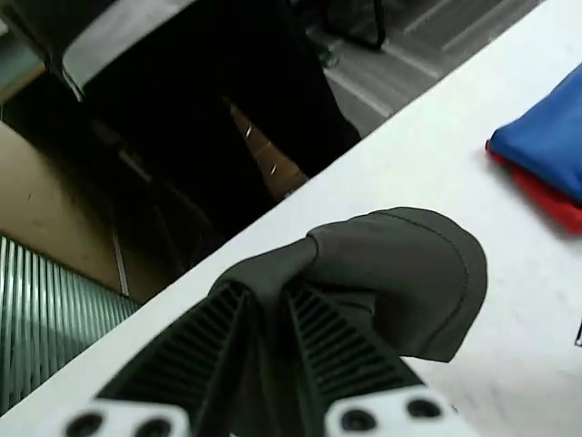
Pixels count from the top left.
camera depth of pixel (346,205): 483 mm
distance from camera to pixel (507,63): 492 mm
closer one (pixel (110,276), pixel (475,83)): pixel (475,83)
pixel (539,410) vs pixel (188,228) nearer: pixel (539,410)
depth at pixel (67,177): 1474 mm
